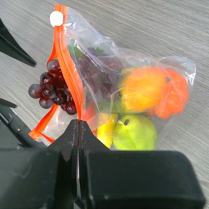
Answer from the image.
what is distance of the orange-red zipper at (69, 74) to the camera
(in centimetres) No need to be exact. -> 15
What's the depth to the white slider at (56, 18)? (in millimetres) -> 180
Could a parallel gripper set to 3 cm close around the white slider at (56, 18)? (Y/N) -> Y
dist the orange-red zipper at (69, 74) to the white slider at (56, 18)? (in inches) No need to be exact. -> 3
